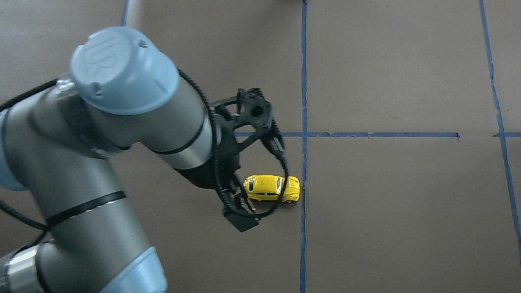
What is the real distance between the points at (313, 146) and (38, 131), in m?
0.55
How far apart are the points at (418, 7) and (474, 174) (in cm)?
41.5
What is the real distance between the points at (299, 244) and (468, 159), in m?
0.38
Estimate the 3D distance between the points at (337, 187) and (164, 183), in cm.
33.2
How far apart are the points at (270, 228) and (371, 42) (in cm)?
47.1
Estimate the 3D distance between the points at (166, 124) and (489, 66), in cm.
77.7
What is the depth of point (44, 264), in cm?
40.7
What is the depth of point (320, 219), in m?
0.84
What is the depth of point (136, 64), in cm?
36.8
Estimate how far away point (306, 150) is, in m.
0.89
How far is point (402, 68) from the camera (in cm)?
95.9
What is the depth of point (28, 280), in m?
0.40
